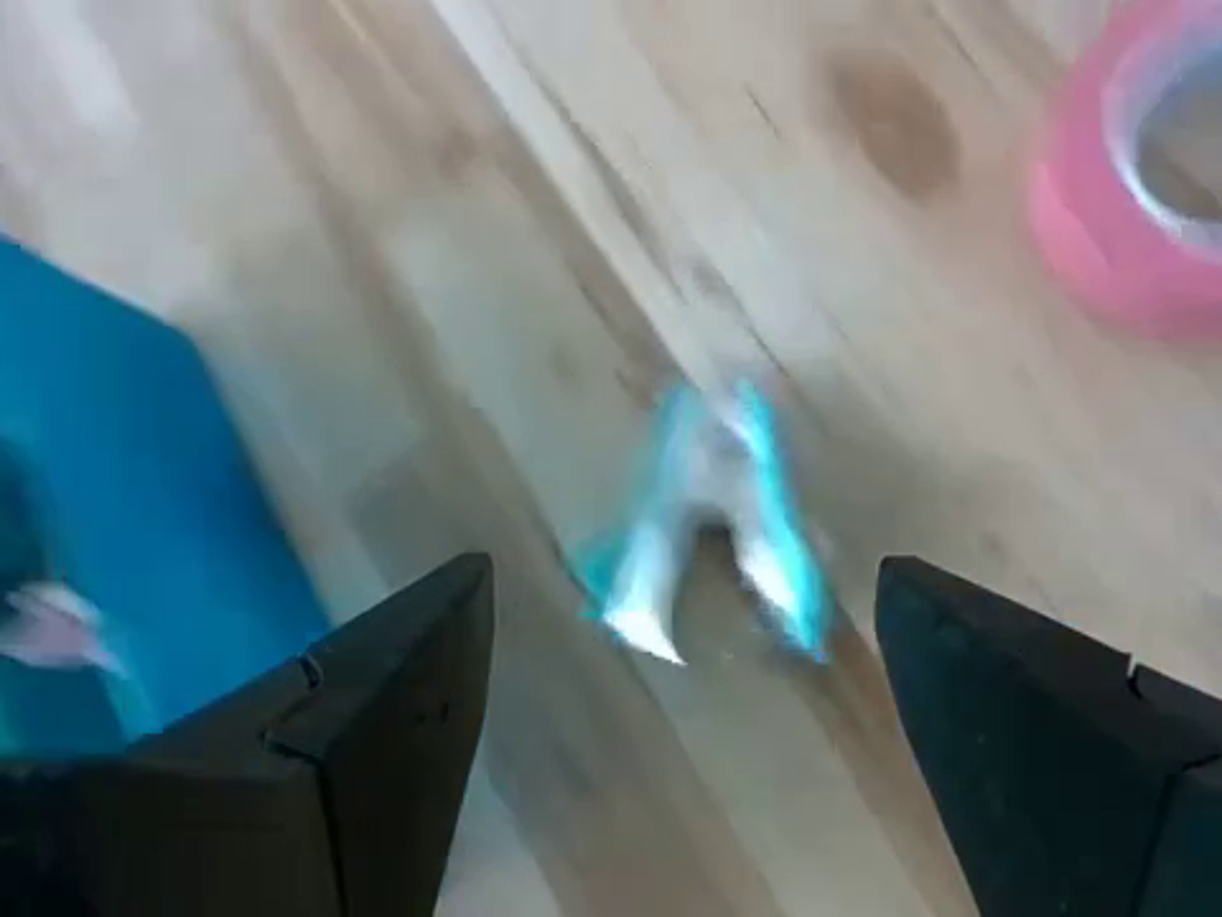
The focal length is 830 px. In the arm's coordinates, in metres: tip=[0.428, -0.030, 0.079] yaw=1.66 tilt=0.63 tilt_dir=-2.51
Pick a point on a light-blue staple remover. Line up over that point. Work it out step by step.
Light-blue staple remover: at (772, 528)
Where the gripper would land: (759, 611)
Offset right in the image ≈ 0.002 m
Offset up in the image ≈ 0.016 m
Image right, in the arm's axes = (cos(yaw), sin(yaw)) = (cos(1.66), sin(1.66)) = (-0.089, 0.996)
Image up, in the arm's axes = (-sin(yaw), cos(yaw)) = (-0.996, -0.089)
Move = offset right × image right + offset up × image up = 0.002 × (-0.089, 0.996) + 0.016 × (-0.996, -0.089) = (-0.016, 0.001) m
New position = tip + move = (0.428, -0.030) + (-0.016, 0.001) = (0.412, -0.029) m
Distance to move = √((-0.016)² + 0.001²) = 0.016 m
Lined up before moving (within 0.02 m)? 0.016 < 0.02, so yes
